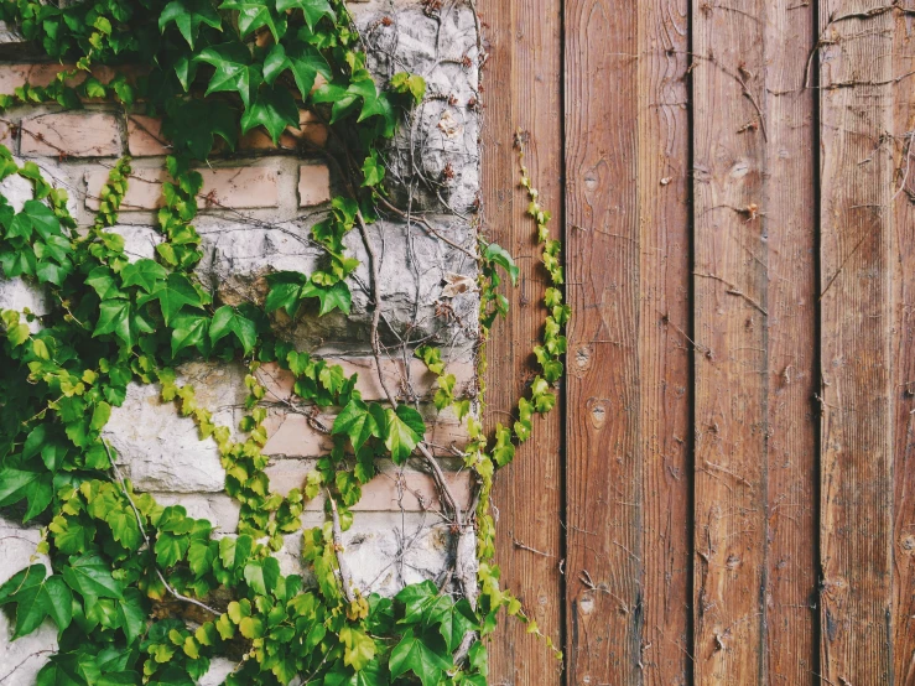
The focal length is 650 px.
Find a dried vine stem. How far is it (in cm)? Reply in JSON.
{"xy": [424, 447], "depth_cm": 70.4}
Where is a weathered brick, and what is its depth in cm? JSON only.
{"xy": [372, 379], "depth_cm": 71.0}
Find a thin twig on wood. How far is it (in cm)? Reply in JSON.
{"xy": [732, 290], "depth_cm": 76.8}
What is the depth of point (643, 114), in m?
0.769
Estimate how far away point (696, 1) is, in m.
0.764
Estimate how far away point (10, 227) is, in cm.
65.1
